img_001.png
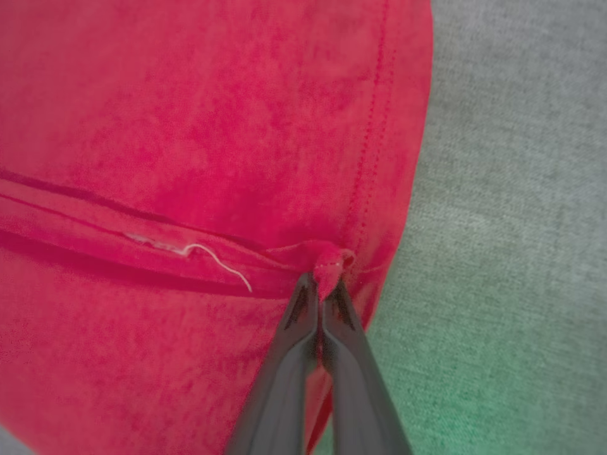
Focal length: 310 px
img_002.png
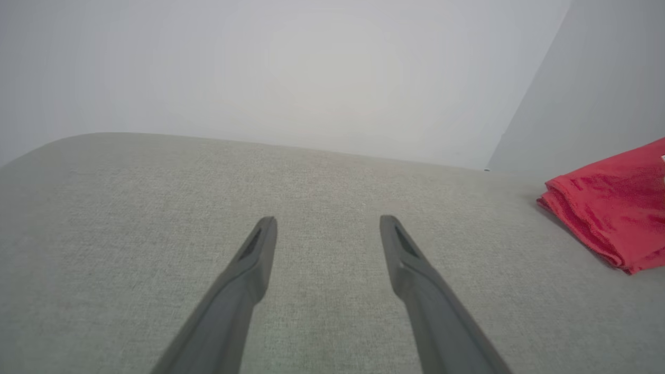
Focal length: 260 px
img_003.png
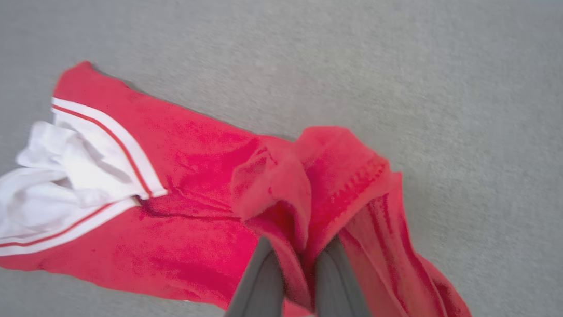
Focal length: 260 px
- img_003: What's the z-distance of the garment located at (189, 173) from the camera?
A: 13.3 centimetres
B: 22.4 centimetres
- B
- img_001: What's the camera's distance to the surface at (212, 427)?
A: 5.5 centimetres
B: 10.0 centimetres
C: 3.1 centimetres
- B
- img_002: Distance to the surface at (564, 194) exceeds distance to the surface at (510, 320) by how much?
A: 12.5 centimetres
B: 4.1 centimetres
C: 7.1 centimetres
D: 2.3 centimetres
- A
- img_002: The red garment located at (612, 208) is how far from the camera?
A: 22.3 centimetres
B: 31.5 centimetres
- B
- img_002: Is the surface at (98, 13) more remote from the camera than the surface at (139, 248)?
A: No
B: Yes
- B
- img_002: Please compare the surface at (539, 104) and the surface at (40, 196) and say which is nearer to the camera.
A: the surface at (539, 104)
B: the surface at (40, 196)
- B
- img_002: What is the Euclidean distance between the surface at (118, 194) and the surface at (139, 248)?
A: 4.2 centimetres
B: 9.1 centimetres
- B
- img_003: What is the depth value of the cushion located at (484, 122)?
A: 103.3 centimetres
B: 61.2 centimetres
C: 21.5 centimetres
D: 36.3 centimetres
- C
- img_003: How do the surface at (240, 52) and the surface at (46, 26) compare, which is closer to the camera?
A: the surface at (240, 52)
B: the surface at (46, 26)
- A
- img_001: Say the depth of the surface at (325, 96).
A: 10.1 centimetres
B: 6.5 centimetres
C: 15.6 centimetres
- A
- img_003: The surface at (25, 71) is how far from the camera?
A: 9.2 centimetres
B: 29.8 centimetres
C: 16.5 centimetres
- B
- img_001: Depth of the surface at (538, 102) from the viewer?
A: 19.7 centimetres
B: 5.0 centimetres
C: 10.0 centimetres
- C
